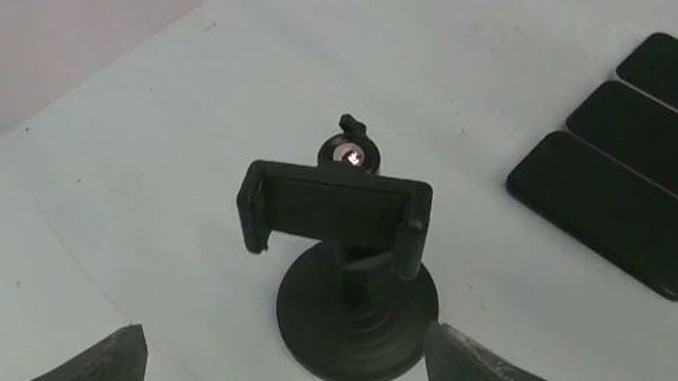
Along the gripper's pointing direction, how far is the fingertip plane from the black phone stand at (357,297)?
approx. 0.13 metres

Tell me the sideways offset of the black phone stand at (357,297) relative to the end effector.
right by 0.04 metres

